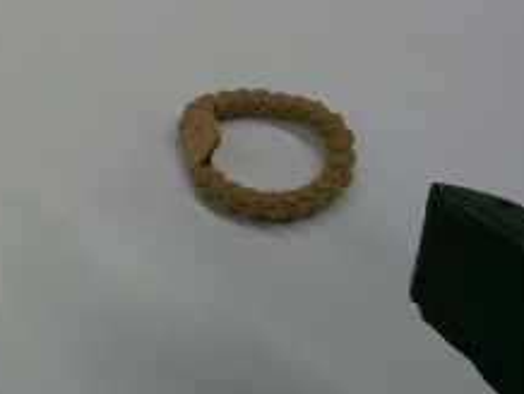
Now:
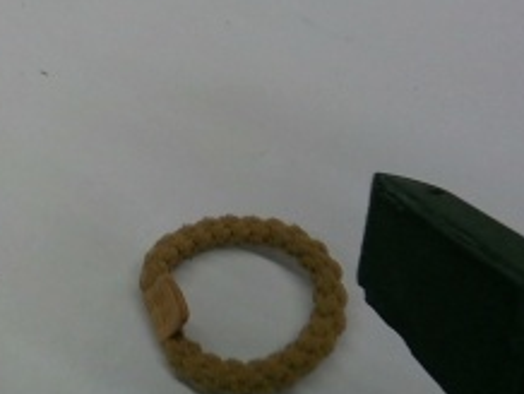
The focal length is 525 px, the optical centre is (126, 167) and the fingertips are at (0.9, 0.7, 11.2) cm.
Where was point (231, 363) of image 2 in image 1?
[251, 189]
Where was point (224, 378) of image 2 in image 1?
[243, 197]
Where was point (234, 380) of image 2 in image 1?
[251, 200]
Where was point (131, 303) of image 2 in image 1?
[166, 144]
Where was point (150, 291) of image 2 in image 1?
[186, 130]
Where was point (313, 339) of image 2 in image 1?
[323, 184]
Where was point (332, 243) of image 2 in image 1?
[347, 117]
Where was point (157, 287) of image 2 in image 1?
[194, 123]
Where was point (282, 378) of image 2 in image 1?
[293, 205]
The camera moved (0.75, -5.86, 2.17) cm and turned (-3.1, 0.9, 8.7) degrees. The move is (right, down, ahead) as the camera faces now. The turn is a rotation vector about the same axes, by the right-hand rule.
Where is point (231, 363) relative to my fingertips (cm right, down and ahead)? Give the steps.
Same point in image 1: (251, 189)
Lens distortion: small
Corrected for the turn = (251, 189) rotated by (3.1, -0.9, -8.7) degrees = (242, 142)
Shift in y = 142 − 363 = -221 px
Pixels from centre = 142 − 167 = -25 px
Depth = (focal length × move down − pixels from centre × move ahead) / shift = (525 × (-5.86) − (-25) × 2.17) / (-221) = (-3076.5 − (-54.25)) / (-221) = -3022.25 / (-221) = 13.7 cm
Right of the camera = (x − centre x) × depth / focal length = (231 − 126) × 13.7 / 525 = 2.7 cm
Down from the camera = (y − centre y) × depth / focal length = (363 − 167) × 13.7 / 525 = 5.1 cm
From the fingertips = (right, down, depth) − fingertips = (2.7, 5.1, 13.7) − (0.9, 0.7, 11.2) = (1.8, 4.4, 2.5) cm
Between the fingers? no
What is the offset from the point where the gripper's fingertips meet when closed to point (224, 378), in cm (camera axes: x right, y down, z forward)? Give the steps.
Same point in image 1: (243, 197)
Lens distortion: small
Corrected for the turn = (243, 197) rotated by (3.1, -0.9, -8.7) degrees = (235, 151)
Shift in y = 151 − 378 = -227 px
Pixels from centre = 151 − 167 = -16 px
Depth = (focal length × move down − pixels from centre × move ahead) / shift = (525 × (-5.86) − (-16) × 2.17) / (-227) = (-3076.5 − (-34.72)) / (-227) = -3041.78 / (-227) = 13.4 cm
Right of the camera = (x − centre x) × depth / focal length = (224 − 126) × 13.4 / 525 = 2.5 cm
Down from the camera = (y − centre y) × depth / focal length = (378 − 167) × 13.4 / 525 = 5.4 cm
From the fingertips = (right, down, depth) − fingertips = (2.5, 5.4, 13.4) − (0.9, 0.7, 11.2) = (1.6, 4.7, 2.2) cm
Between the fingers? no
